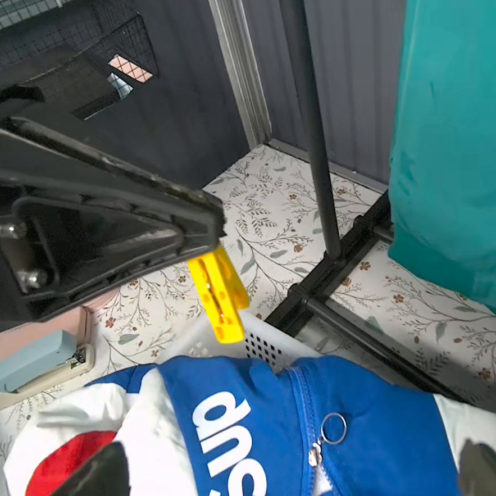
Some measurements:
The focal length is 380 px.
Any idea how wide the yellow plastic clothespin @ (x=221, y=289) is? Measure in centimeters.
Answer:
Close to 1.9 centimeters.
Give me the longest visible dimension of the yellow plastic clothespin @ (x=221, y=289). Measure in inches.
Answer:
About 1.6 inches, I think.
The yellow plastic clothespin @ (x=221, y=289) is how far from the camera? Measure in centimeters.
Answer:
Maybe 15.7 centimeters.
